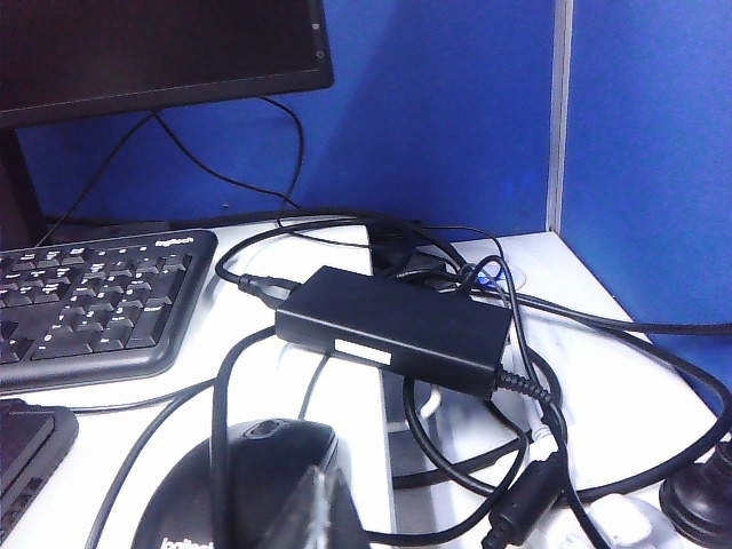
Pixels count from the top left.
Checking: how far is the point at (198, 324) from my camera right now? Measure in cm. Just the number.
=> 35.3
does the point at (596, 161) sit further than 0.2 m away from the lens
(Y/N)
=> Y
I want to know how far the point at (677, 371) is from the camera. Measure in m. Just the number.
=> 0.367
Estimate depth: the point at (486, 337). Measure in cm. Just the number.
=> 29.4
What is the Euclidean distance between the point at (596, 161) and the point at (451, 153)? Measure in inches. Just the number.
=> 5.5
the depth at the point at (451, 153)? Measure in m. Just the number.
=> 0.534
